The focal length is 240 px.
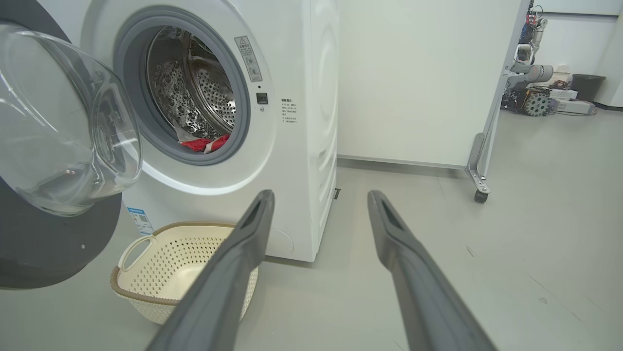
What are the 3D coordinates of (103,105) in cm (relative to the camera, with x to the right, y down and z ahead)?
(-35.9, -15.4, 40.8)

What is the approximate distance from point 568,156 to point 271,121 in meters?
1.66

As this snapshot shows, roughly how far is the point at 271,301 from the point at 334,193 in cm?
52.4

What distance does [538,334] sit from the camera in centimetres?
51.5

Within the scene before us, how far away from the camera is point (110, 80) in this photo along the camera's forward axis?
1.379ft

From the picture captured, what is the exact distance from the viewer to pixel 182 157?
0.59 m

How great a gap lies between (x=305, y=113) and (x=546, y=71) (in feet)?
8.29

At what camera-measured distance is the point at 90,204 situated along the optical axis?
39.0cm

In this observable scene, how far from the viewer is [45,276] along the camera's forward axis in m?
0.31

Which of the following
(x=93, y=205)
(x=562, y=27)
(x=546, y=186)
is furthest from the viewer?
(x=562, y=27)

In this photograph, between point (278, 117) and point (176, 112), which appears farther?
point (176, 112)

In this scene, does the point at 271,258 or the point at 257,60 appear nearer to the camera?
the point at 257,60

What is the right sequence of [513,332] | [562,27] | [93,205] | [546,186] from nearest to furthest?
[93,205] < [513,332] < [546,186] < [562,27]

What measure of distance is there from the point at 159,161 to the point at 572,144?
2131mm

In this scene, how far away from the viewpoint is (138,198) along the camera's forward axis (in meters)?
0.69

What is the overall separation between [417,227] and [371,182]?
0.32 meters

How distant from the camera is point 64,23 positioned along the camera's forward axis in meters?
0.47

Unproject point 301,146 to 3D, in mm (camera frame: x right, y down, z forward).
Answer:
(-20, -98, 493)

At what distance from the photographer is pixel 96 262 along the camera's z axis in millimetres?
738

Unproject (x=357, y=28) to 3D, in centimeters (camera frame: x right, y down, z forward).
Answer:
(16.3, -57.5, 82.8)

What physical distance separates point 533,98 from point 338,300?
7.617 feet

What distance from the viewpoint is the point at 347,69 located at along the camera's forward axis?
0.91 metres

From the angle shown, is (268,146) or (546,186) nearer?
(268,146)
